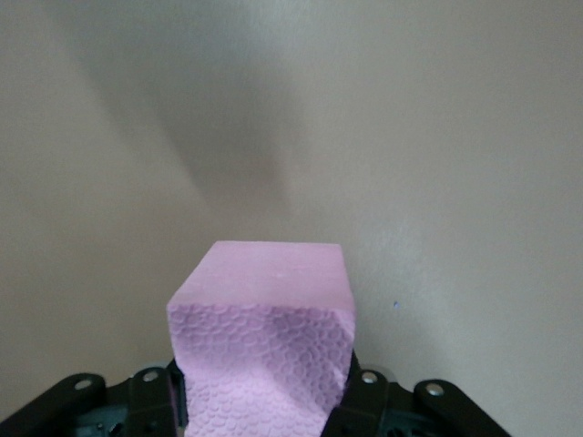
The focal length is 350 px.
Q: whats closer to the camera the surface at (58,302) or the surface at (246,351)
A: the surface at (246,351)
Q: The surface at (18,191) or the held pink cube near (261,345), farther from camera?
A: the surface at (18,191)
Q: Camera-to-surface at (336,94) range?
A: approximately 10.3 inches
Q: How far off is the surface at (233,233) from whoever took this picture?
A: approximately 11.6 inches
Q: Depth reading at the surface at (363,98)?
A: approximately 10.3 inches
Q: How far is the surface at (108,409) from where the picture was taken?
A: approximately 4.1 inches
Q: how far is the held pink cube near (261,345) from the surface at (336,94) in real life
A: approximately 8.1 inches
